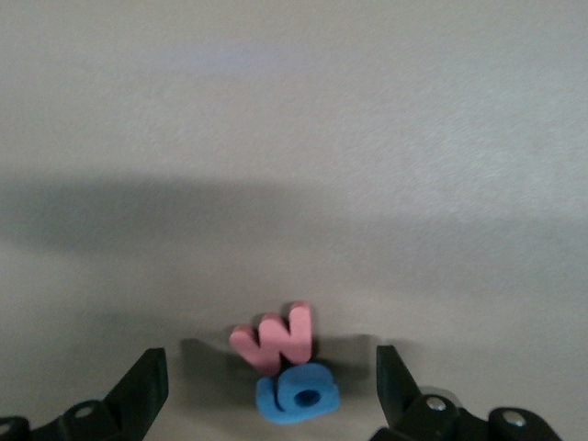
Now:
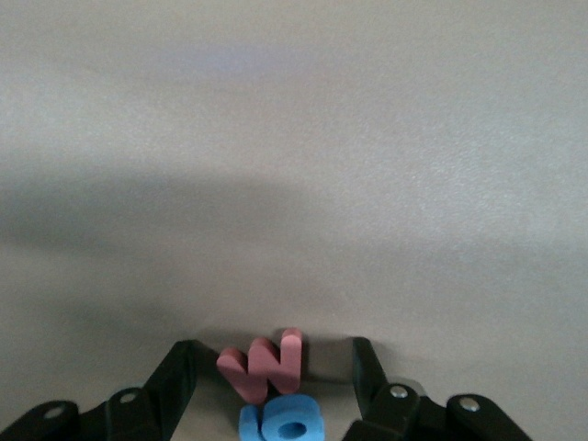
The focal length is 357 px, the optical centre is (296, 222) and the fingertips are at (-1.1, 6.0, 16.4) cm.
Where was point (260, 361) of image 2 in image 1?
[271, 335]
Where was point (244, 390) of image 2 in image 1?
[258, 363]
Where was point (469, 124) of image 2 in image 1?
[457, 86]
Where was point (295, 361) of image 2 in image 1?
[305, 332]
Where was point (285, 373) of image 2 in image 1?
[296, 344]
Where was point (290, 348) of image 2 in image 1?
[299, 320]
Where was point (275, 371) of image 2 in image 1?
[286, 343]
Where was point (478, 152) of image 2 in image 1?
[468, 114]
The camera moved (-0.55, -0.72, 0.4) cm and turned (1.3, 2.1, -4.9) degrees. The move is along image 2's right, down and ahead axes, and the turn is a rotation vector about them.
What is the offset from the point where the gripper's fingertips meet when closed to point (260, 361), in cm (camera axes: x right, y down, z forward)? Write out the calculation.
Match in image 1: (271, 335)
Lens distortion: small
Without the rotation = (271, 335) rotated by (-1.3, -2.1, 4.9) degrees = (248, 341)
Parallax in y = 341 − 361 = -20 px
Pixels from centre = 341 − 222 = 119 px
Depth = (focal length × move down − pixels from centre × move ahead) / parallax = (357 × (-0.72) − 119 × 0.4) / (-20) = (-257.04 − 47.6) / (-20) = -304.64 / (-20) = 15.2 cm
Right of the camera = (x − centre x) × depth / focal length = (260 − 296) × 15.2 / 357 = -1.5 cm
Down from the camera = (y − centre y) × depth / focal length = (361 − 222) × 15.2 / 357 = 5.9 cm
Offset = (right, down, depth) − fingertips = (-1.5, 5.9, 15.2) − (-1.1, 6.0, 16.4) = (-0.4, -0.1, -1.2) cm
Between the fingers? yes
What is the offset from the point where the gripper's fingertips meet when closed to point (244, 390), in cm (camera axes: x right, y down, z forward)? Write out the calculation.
Match in image 1: (258, 363)
Lens distortion: small
Without the rotation = (258, 363) rotated by (-1.3, -2.1, 4.9) degrees = (232, 369)
Parallax in y = 369 − 390 = -21 px
Pixels from centre = 369 − 222 = 147 px
Depth = (focal length × move down − pixels from centre × move ahead) / parallax = (357 × (-0.72) − 147 × 0.4) / (-21) = (-257.04 − 58.8) / (-21) = -315.84 / (-21) = 15.0 cm
Right of the camera = (x − centre x) × depth / focal length = (244 − 296) × 15.0 / 357 = -2.2 cm
Down from the camera = (y − centre y) × depth / focal length = (390 − 222) × 15.0 / 357 = 7.1 cm
Offset = (right, down, depth) − fingertips = (-2.2, 7.1, 15.0) − (-1.1, 6.0, 16.4) = (-1.1, 1.1, -1.4) cm
Between the fingers? maybe
